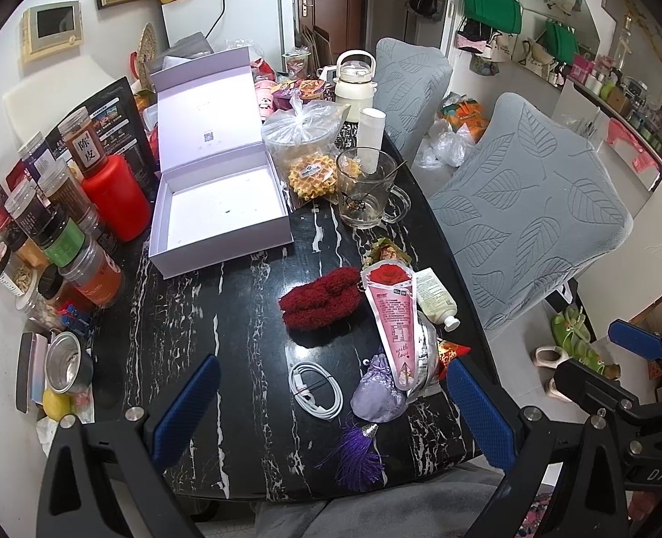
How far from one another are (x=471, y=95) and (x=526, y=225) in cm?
188.7

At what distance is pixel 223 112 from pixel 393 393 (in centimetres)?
57.4

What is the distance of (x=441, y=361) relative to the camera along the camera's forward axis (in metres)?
0.287

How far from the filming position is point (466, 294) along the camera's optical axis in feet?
1.247

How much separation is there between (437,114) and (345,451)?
2.138 meters

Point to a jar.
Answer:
(86, 145)

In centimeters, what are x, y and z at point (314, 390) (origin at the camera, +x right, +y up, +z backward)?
(-1.9, -14.3, -30.4)

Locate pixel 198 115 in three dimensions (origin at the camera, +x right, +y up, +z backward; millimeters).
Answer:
(-273, 320, -457)

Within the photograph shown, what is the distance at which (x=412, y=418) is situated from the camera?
28.3 centimetres

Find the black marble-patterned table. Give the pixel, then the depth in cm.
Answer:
[207, 313], 35.6 cm

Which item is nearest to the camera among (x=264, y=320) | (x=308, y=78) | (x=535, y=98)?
(x=264, y=320)

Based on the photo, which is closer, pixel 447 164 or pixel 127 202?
pixel 127 202

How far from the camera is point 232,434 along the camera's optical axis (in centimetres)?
26.9

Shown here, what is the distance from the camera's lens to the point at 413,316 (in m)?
0.309

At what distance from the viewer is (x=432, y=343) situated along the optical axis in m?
0.290

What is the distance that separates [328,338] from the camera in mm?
341

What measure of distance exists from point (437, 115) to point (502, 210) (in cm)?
161.9

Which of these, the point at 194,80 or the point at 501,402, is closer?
the point at 501,402

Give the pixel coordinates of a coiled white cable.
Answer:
(317,389)

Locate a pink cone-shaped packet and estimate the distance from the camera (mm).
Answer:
(393, 317), 301 mm

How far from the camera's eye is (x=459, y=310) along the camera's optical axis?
0.364 m

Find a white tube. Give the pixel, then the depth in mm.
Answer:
(435, 297), 355 mm

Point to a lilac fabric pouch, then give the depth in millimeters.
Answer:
(375, 395), 269 millimeters
